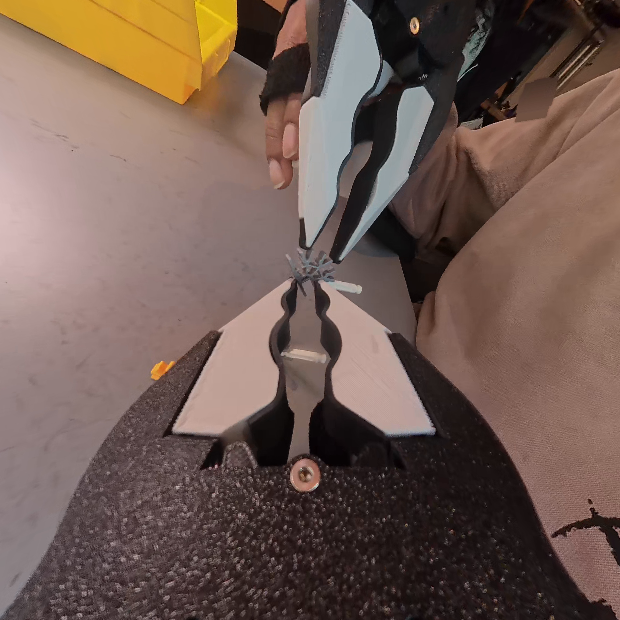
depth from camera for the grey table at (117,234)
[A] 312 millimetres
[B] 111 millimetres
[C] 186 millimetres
[C]
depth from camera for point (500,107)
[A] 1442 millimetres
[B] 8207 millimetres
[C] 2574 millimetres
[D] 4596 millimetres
[C]
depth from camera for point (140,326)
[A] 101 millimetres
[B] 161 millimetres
[B]
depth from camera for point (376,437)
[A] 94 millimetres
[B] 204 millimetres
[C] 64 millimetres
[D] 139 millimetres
[C]
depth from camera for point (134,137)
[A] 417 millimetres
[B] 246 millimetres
[B]
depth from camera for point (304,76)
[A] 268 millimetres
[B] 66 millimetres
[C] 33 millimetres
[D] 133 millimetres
[D]
